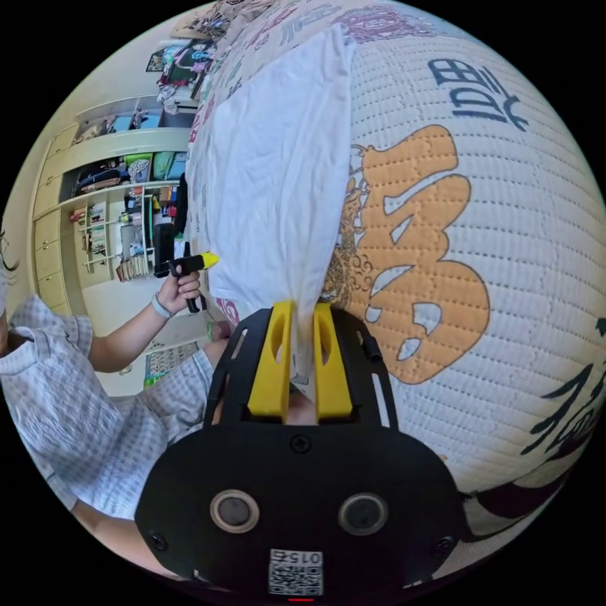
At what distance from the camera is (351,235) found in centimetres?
10.6

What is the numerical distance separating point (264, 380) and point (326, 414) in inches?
1.11

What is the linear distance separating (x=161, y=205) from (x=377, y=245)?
269.6 cm

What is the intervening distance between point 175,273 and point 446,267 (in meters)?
0.392

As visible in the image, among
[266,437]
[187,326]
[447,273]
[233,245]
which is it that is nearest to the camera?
[266,437]

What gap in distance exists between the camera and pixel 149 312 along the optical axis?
0.336m

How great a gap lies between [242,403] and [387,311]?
90 millimetres

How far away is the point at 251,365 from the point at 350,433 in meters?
0.049

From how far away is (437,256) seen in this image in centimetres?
7.0

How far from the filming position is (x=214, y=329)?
181.3 centimetres

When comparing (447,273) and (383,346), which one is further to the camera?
(383,346)

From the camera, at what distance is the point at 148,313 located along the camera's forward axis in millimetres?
336

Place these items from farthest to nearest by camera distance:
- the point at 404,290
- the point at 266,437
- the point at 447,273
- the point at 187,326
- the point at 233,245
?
1. the point at 187,326
2. the point at 233,245
3. the point at 404,290
4. the point at 447,273
5. the point at 266,437

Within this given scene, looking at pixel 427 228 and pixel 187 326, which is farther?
pixel 187 326

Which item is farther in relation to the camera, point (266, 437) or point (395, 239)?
point (395, 239)

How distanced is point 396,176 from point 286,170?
3.88 inches

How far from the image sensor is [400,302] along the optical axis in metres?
0.092

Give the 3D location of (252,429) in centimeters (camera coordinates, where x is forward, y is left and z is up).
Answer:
(4.7, 1.6, -3.8)

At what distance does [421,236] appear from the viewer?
7.4cm

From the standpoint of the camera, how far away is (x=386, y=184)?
7.8 centimetres

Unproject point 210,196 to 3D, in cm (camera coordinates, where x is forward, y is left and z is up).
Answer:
(29.8, 19.6, 23.3)

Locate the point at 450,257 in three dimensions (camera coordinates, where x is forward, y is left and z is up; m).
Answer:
(0.066, -0.069, 0.024)

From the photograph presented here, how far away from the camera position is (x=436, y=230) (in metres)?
0.067
